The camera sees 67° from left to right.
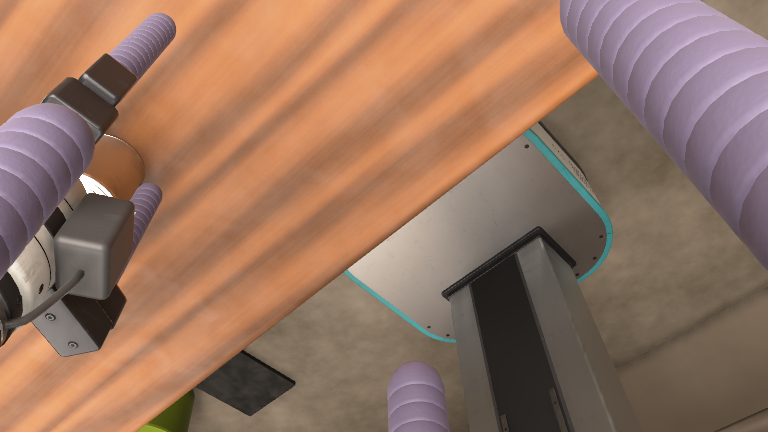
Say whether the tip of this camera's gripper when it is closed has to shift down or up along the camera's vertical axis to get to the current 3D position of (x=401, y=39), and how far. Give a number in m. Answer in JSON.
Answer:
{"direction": "up", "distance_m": 0.119}

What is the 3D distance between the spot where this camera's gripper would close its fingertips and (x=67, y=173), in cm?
6.2

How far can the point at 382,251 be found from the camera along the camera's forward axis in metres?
1.215

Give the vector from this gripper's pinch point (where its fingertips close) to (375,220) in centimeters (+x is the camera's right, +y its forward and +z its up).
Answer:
(-0.1, 35.9, -1.0)

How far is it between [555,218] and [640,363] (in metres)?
0.889

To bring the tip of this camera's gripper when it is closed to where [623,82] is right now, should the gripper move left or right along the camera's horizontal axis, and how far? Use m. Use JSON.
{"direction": "right", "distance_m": 0.040}

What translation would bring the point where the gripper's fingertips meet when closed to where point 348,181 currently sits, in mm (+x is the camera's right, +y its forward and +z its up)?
(-23, 335, 23)

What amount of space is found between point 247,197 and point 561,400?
2.127 feet

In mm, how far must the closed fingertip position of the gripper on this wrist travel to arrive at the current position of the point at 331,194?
345

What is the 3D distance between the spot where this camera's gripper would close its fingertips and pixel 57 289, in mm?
175

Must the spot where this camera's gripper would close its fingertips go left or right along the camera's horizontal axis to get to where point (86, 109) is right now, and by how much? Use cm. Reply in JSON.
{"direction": "left", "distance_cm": 10.5}

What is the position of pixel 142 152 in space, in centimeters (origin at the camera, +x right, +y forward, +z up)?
(-19.1, 45.6, 5.0)

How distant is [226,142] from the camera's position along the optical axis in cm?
45.3

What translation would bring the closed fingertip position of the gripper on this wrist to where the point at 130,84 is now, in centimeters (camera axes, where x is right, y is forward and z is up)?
(-9.9, 10.0, 4.9)

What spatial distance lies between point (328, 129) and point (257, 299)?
0.195m

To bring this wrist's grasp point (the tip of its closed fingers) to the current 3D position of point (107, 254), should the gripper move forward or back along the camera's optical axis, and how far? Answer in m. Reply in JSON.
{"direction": "forward", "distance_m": 0.097}

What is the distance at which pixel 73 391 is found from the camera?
0.624 meters

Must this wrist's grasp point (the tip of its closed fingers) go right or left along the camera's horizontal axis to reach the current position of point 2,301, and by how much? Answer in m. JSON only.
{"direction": "left", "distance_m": 0.132}

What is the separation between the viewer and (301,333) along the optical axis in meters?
1.724

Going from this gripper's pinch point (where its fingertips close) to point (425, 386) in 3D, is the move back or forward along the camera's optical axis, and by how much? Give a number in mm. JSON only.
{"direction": "forward", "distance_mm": 22}
